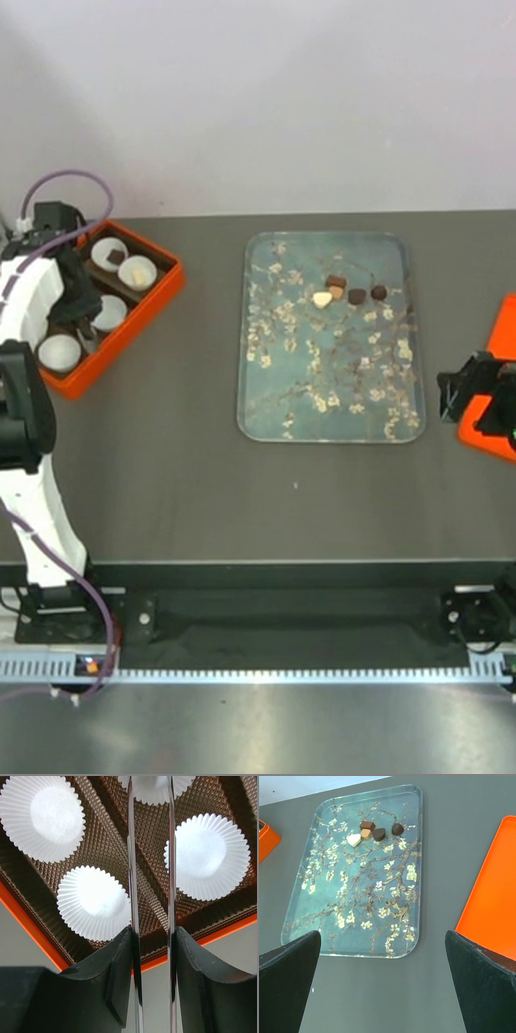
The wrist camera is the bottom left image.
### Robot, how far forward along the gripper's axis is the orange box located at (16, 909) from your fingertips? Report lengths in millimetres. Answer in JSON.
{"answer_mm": 27}

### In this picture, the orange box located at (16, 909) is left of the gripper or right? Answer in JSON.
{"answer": "left"}

